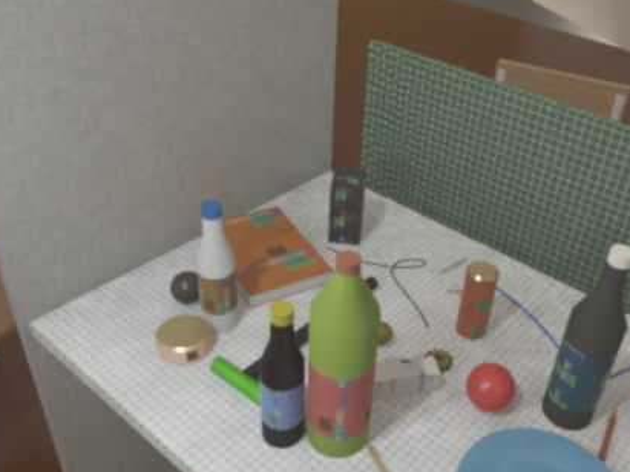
Say the depth of point (581, 388). Use inches. Return JSON.
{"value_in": 35.4}
what is distance of the box near (347, 206) to the camera
Use inches. Return JSON.
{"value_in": 50.2}
How far is the can near (184, 339) beyond point (350, 400) as seen from the camera in inches? Return JSON.
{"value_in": 8.0}
Point (440, 293) and the bottle near (589, 347): which is further from the camera? Return JSON.
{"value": "point (440, 293)"}
